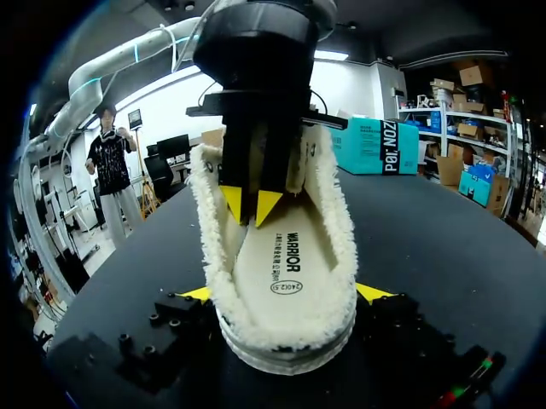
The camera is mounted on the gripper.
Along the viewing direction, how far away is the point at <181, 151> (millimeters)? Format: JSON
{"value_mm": 2668}
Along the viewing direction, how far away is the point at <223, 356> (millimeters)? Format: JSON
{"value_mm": 71}
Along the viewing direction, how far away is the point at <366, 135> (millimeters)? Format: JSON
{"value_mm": 369}
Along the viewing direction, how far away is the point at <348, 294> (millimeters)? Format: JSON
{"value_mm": 63}
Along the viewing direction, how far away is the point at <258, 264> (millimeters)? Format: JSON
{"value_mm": 107}
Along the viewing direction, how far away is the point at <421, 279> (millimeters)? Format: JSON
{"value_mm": 105}
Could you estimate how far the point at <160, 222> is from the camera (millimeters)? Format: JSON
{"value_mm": 254}
